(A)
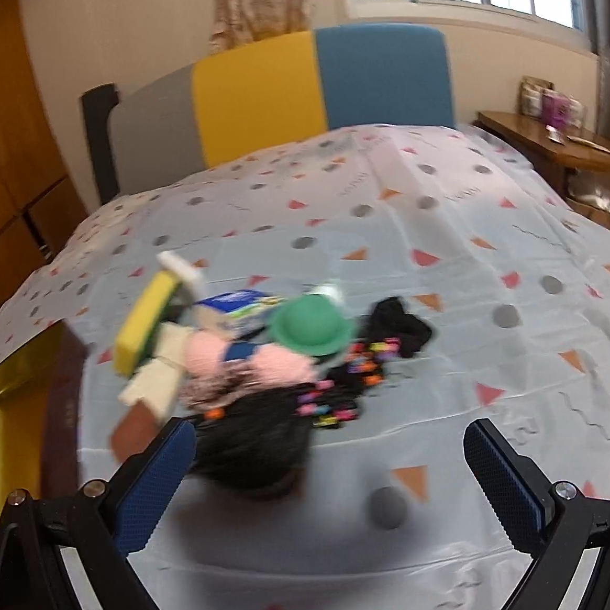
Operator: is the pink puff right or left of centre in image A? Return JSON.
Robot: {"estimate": "left"}
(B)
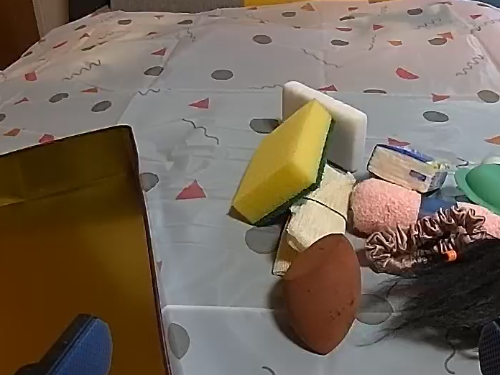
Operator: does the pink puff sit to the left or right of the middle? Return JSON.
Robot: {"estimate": "right"}
